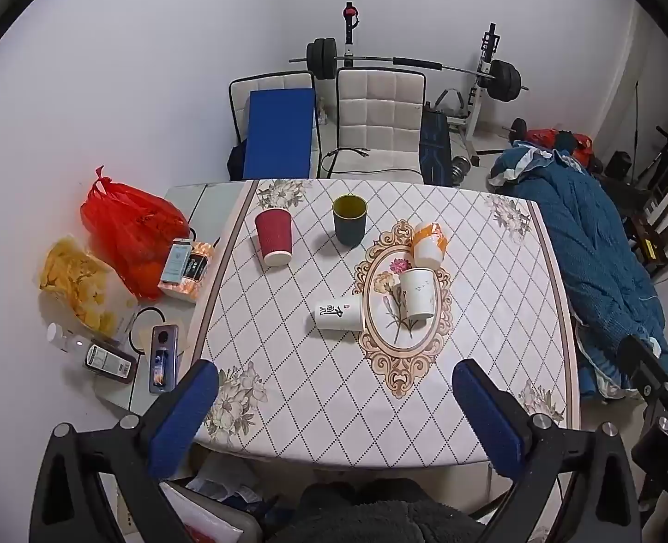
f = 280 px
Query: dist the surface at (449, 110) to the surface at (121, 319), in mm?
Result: 2531
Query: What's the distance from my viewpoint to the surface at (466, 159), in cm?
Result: 174.0
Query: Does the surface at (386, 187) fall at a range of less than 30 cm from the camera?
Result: no
